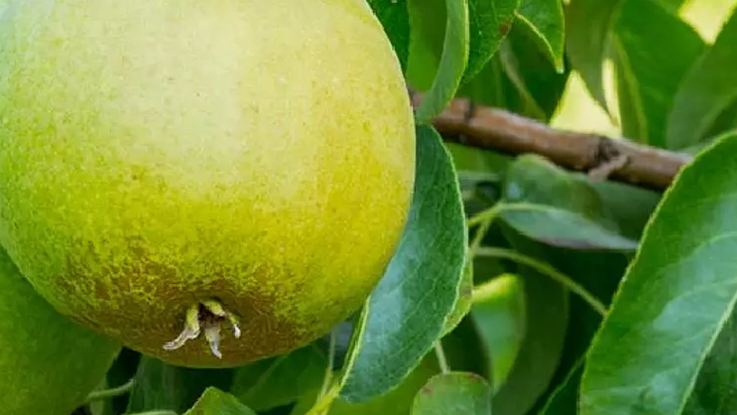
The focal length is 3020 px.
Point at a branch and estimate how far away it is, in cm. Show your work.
Location: (559, 144)
Endpoints: (434, 117), (678, 171)
Span in pixels = √((678 - 434)² + (171 - 117)²) = 250 px
True span ≈ 5.3 cm
Depth = focal length · true span / span in pixels = 3020 · 5.3 / 250 = 64.0 cm
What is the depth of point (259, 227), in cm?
44.2
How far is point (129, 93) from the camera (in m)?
0.444
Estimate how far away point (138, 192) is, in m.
0.442
